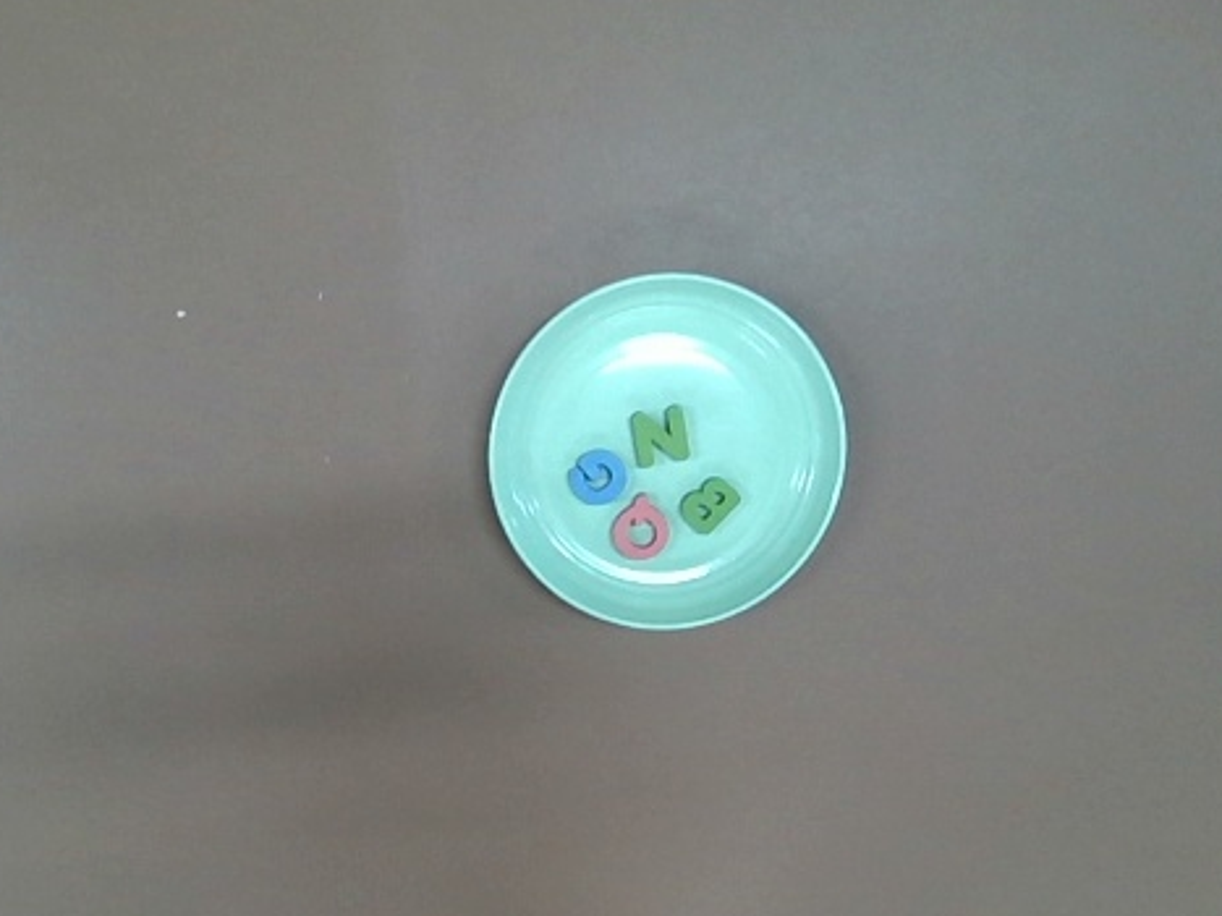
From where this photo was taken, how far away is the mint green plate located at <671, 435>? approx. 58.3 cm
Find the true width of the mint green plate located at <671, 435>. approx. 19.8 cm
